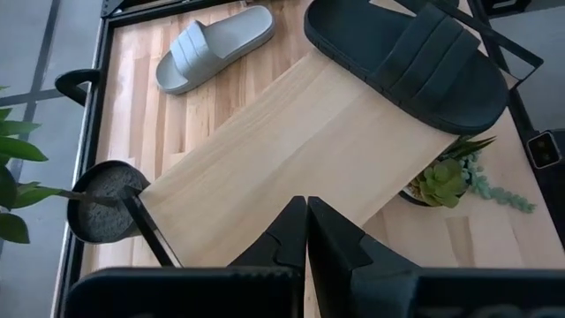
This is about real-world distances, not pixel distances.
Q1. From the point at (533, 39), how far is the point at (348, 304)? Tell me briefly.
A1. Close to 1.869 metres.

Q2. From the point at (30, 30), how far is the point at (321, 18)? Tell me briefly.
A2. Close to 2.720 metres.

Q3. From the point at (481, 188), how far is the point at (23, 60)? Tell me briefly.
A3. Close to 2.754 metres.

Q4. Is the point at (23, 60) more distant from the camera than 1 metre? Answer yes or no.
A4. Yes.

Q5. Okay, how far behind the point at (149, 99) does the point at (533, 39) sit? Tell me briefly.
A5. Close to 0.792 metres.

